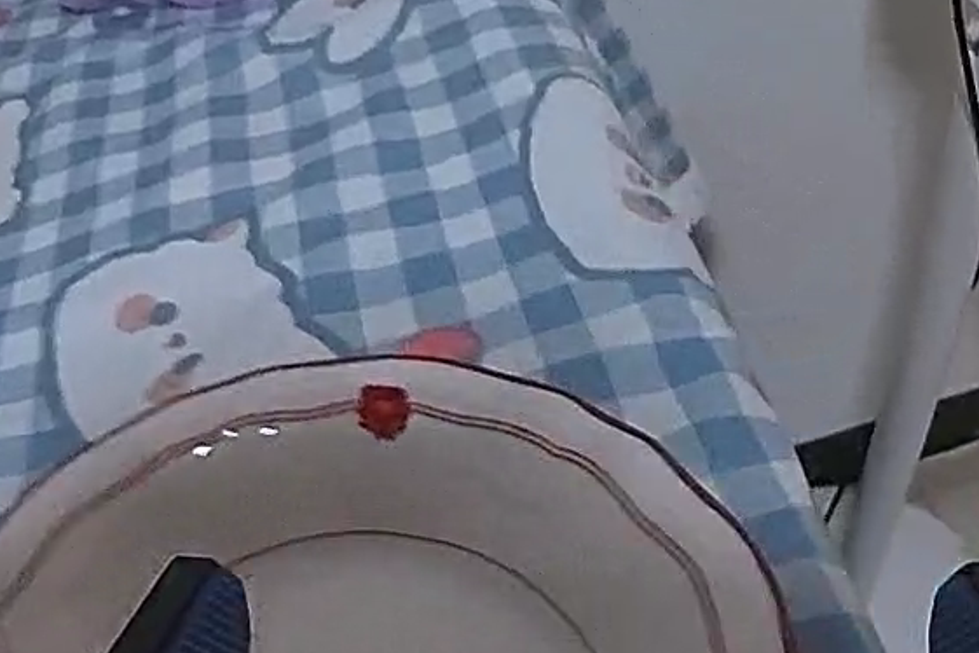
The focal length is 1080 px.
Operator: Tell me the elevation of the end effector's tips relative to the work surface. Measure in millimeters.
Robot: Approximately 85mm
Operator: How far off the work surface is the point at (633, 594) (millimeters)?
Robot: Approximately 20mm
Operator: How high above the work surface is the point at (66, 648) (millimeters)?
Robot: Approximately 18mm
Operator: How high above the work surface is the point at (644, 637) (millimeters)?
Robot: Approximately 18mm
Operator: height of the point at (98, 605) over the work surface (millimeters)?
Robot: Approximately 17mm
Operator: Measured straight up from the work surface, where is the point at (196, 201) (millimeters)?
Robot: Approximately 0mm
